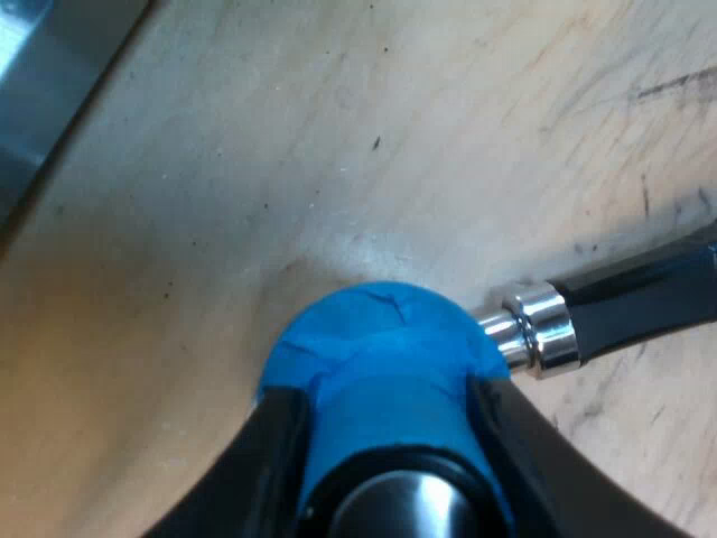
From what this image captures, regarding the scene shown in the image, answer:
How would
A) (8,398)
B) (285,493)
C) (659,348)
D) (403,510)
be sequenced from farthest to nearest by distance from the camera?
(659,348), (8,398), (285,493), (403,510)

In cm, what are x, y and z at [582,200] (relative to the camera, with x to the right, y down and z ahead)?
(6.5, -2.6, 20.8)

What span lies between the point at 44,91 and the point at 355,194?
84mm

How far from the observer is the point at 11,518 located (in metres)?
0.181

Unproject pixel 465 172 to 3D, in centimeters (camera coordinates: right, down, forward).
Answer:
(2.9, -3.4, 20.2)

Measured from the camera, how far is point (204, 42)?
0.190m

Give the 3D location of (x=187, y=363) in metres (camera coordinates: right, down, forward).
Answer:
(-0.050, 0.022, 0.189)

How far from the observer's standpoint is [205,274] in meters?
0.190

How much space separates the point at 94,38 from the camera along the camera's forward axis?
0.152 metres

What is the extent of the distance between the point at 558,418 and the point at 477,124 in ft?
0.300

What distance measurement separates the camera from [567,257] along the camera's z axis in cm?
20.7

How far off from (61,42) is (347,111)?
0.079 m

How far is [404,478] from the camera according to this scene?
7.5 cm

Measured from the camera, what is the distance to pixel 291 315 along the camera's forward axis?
0.194 meters

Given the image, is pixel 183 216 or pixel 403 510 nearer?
pixel 403 510

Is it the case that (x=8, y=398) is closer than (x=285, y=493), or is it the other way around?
(x=285, y=493)

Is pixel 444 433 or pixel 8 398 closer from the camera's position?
pixel 444 433

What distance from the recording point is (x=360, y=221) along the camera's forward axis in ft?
0.646

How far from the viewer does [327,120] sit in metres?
0.195

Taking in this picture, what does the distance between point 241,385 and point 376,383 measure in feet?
0.316

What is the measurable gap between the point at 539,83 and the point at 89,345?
150mm

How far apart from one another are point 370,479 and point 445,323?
5.7 cm

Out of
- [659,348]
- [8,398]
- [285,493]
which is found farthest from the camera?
[659,348]
